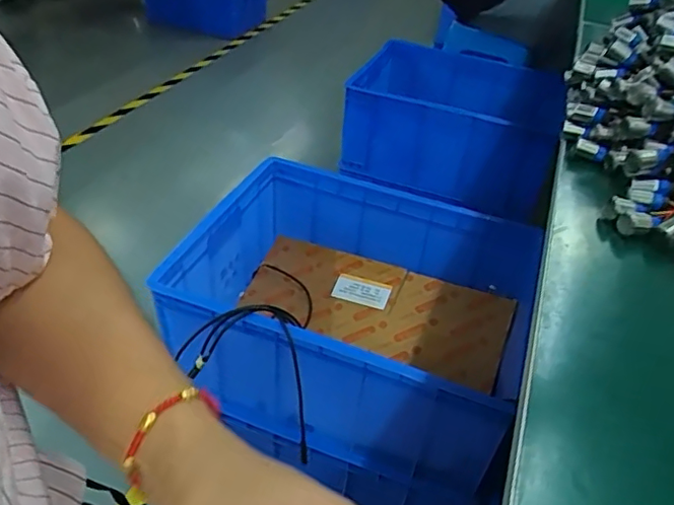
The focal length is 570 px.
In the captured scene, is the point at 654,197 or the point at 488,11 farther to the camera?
the point at 488,11

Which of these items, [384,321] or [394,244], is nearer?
[384,321]

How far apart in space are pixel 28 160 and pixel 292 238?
0.820 metres

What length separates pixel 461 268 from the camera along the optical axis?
1.033 m

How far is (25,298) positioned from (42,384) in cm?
5.1

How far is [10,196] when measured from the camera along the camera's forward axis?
26.5cm

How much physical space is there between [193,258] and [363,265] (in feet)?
0.999

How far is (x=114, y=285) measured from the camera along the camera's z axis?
343mm

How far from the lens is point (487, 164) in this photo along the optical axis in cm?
139.4

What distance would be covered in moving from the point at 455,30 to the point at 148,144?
4.088 feet

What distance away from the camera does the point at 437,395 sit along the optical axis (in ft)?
2.368

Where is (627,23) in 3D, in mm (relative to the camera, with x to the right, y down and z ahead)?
(344, -270, 674)

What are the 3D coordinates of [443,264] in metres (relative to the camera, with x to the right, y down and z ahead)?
(0.194, 0.021, 1.046)

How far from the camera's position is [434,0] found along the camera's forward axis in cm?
185.9

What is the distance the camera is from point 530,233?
3.152ft

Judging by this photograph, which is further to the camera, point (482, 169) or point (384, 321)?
point (482, 169)

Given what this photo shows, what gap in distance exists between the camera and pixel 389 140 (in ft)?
4.801

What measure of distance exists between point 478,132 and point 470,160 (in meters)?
0.084

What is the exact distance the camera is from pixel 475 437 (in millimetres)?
745

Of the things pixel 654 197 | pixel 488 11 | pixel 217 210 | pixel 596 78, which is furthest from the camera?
pixel 488 11

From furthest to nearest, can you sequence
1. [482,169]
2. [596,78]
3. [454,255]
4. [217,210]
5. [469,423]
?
[482,169], [454,255], [217,210], [469,423], [596,78]

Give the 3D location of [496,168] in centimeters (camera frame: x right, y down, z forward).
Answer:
(39.0, -20.4, 139.2)

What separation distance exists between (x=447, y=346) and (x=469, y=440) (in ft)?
0.681
